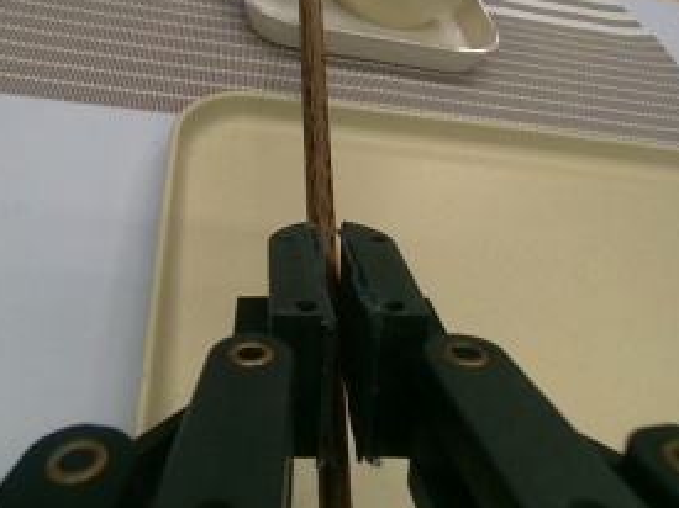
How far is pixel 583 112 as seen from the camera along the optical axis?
325 millimetres

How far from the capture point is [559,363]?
0.654ft

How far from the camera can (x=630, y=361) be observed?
0.209 m

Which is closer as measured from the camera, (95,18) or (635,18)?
(95,18)

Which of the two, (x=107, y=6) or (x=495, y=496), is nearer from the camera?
(x=495, y=496)

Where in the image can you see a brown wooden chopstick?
(317,117)

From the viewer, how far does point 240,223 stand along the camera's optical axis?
7.78 inches

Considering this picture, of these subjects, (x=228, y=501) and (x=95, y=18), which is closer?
(x=228, y=501)

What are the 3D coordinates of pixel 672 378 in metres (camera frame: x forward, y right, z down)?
(0.209, 0.119, 0.045)

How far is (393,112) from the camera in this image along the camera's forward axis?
248 millimetres

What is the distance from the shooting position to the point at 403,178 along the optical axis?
23.9cm

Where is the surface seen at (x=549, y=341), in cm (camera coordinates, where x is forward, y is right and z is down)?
(20.4, 7.5, 3.1)

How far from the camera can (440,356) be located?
7.4 cm

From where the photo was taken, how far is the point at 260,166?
0.219m

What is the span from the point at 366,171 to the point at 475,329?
0.081 m

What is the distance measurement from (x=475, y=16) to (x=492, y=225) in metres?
0.171

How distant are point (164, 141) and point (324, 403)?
16.7 centimetres

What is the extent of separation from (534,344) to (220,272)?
0.375 feet
